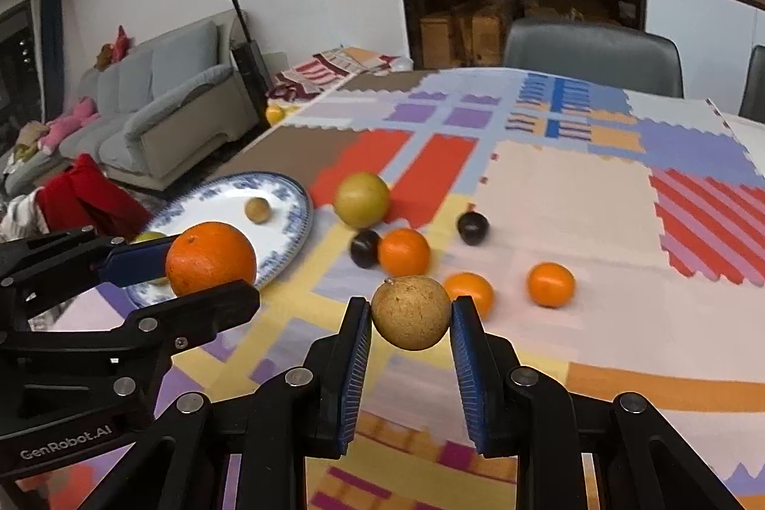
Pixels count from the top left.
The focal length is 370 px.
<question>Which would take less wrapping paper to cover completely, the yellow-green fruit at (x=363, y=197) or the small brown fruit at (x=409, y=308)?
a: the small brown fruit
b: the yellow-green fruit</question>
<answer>a</answer>
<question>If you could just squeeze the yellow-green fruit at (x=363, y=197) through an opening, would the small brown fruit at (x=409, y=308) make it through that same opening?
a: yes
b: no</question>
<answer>a</answer>
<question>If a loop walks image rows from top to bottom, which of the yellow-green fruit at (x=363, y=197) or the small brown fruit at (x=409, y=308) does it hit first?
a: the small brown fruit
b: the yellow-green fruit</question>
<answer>b</answer>
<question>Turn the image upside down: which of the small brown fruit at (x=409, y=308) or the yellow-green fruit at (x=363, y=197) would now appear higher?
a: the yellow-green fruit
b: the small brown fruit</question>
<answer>b</answer>
